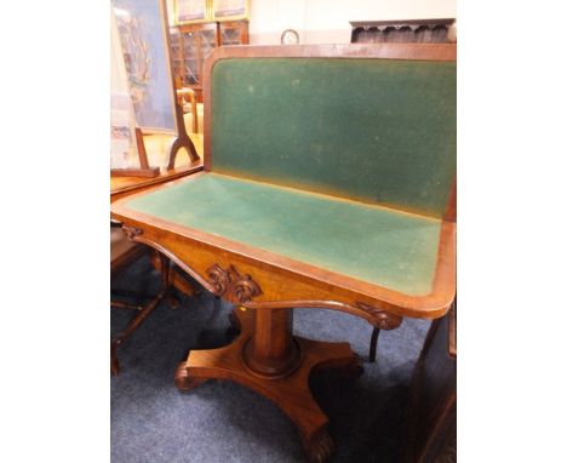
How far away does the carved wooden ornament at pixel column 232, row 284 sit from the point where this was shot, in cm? Approximately 106.3cm
